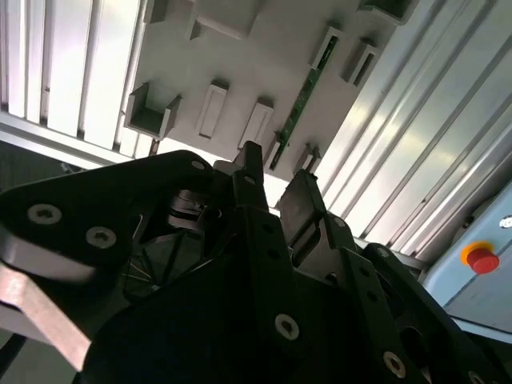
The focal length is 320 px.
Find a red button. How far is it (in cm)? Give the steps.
Position in the image: (482, 260)
Opposite edges: (472, 251), (492, 271)
Span in pixels = √((492 − 472)² + (271 − 251)²) = 28 px
True span ≈ 3.1 cm
Depth = focal length × true span ÷ span in pixels = 320 × 3.1 ÷ 28 = 35.4 cm
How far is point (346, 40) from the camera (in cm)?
28.2
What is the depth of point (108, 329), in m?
0.055
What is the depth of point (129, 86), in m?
0.317
